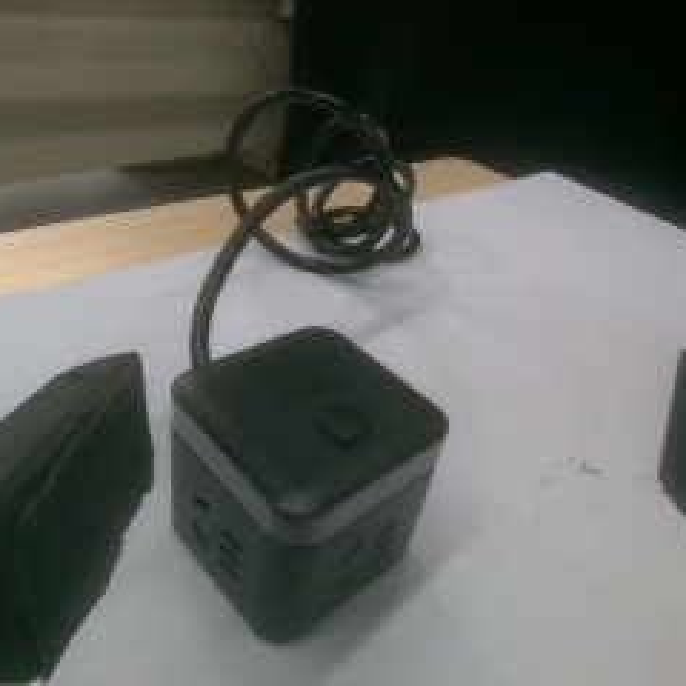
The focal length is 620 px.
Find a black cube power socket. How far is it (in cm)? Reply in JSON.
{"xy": [304, 478], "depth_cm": 14.7}
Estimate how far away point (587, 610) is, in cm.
19.7
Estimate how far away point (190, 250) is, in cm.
38.9
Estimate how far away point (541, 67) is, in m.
0.833
